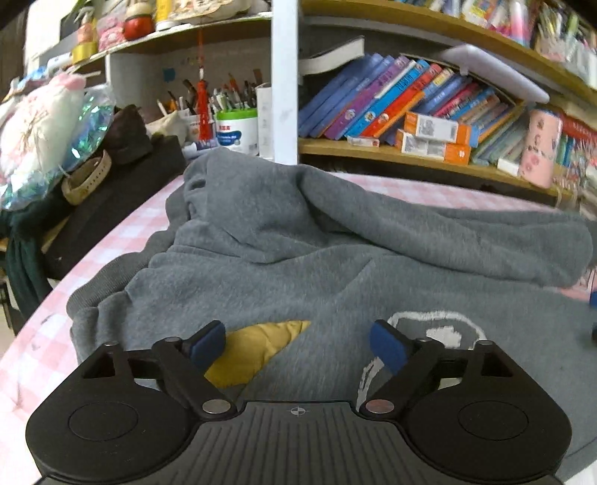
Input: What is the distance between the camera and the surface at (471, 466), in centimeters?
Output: 3 cm
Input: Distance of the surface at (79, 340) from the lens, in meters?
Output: 0.13 m
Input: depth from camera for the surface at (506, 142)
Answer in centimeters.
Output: 45 cm
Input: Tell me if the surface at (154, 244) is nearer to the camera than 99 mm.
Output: no
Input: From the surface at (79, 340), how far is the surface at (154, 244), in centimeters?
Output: 11 cm
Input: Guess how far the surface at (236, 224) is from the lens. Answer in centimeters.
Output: 21 cm
